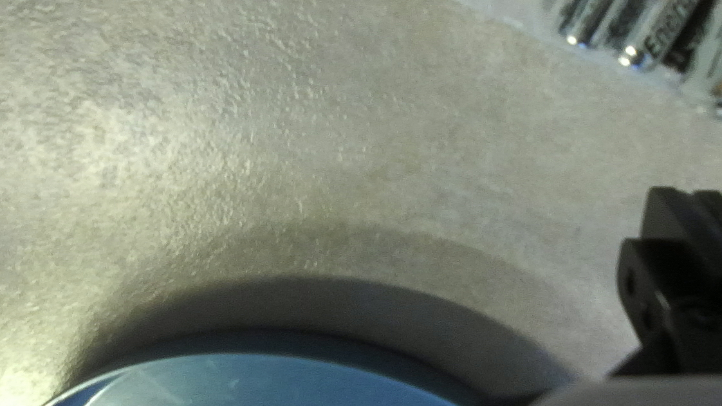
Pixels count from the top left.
camera to the point at x=570, y=289 distance pls
Options: 56.7 cm | 36.1 cm | 23.0 cm
23.0 cm
Camera distance of the point at x=412, y=82?
Options: 32.1 cm | 19.8 cm
19.8 cm
How far into the scene is the point at x=186, y=323, counting from the camera?
Options: 51.9 cm | 25.8 cm
25.8 cm
How far is the point at x=276, y=374 from me, looking through this camera?
Options: 47.8 cm | 26.1 cm
26.1 cm
distance camera the point at x=121, y=204
Options: 10.7 cm | 23.2 cm
23.2 cm
The point at x=379, y=345 closer than 50 cm to the lens?
Options: Yes | No
Yes
